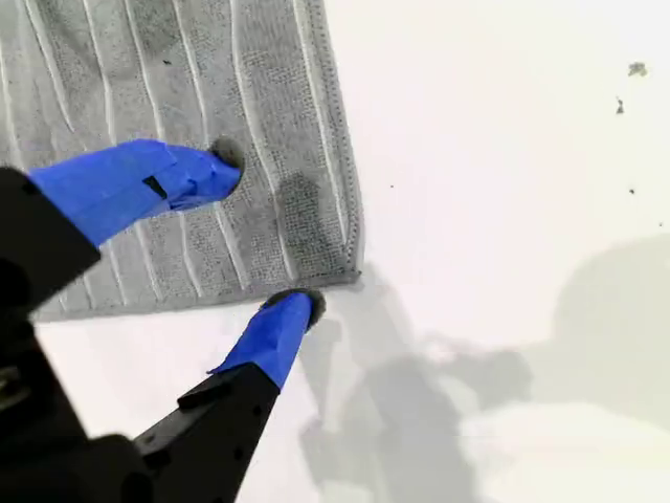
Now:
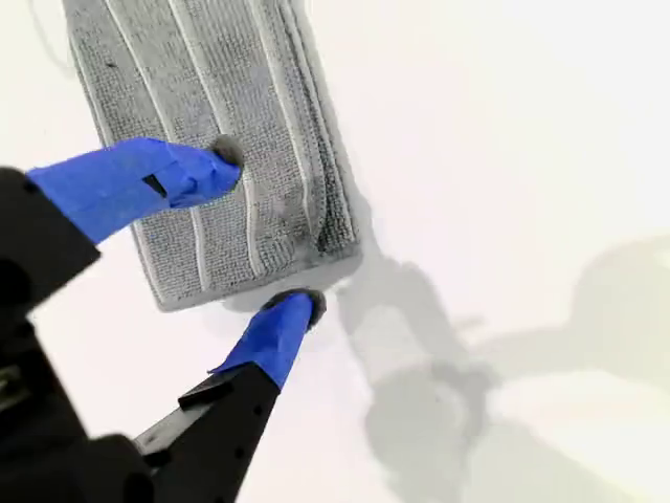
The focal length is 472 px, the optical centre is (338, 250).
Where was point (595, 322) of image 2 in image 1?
[367, 347]
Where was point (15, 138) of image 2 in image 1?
out of view
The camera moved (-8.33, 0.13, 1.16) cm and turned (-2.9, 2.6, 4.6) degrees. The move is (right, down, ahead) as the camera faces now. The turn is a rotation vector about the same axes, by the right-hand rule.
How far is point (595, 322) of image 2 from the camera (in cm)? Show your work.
In image 1: (367, 347)
Lens distortion: small
With the camera's turn undone = (367, 347) rotated by (2.9, -2.6, -4.6) degrees = (352, 320)
Parallax in x = 352 - 595 = -243 px
Pixels from centre = 352 - 338 = 14 px
Depth = (focal length · move right - pixels from centre · move ahead) / parallax = (472 · (-8.33) - 14 · 1.16) / (-243) = (-3931.76 - 16.24) / (-243) = -3948 / (-243) = 16.2 cm
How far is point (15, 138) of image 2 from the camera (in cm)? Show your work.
In image 1: out of view, so can't triangulate
Estimated depth ≈ 27.4 cm
